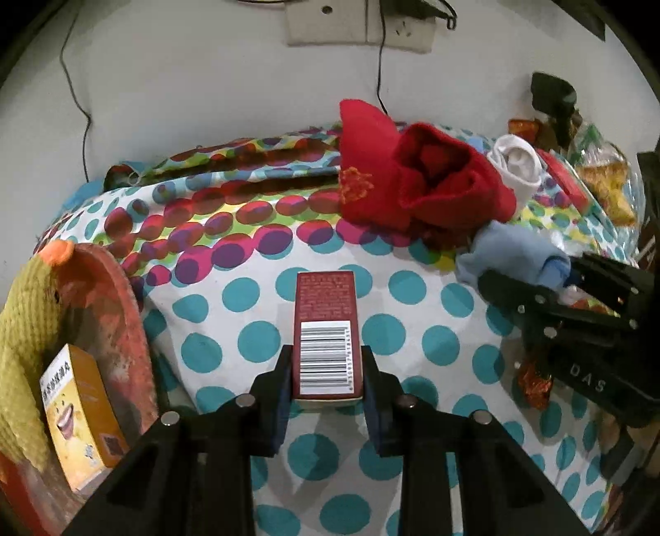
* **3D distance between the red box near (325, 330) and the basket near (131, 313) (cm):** 10
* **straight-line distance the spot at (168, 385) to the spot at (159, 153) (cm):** 27
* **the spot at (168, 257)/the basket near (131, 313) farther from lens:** spot at (168, 257)
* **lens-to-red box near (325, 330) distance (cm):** 11
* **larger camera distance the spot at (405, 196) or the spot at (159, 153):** spot at (159, 153)
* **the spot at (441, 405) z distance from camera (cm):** 11
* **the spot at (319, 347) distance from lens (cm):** 10
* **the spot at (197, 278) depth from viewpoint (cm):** 16
